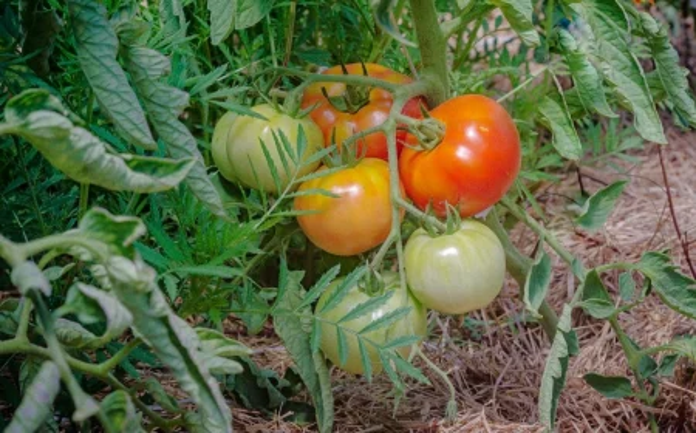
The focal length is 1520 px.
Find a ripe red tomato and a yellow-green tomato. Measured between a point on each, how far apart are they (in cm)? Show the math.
Ripe red tomato: pixel (364, 113), depth ≈ 95.1 cm
Yellow-green tomato: pixel (251, 153), depth ≈ 93.2 cm
Offset across the image ≈ 7.4 cm
Depth offset = 95.1 − 93.2 = 1.9 cm
Distance = √(offset across the image² + depth offset²) = √(7.4² + 1.9²) = 7.6 cm
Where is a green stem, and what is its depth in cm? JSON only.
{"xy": [446, 381], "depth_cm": 89.1}
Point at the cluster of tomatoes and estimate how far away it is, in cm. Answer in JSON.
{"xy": [370, 203], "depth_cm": 90.3}
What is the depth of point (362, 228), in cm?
90.9
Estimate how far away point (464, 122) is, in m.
0.911
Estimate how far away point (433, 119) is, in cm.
91.3
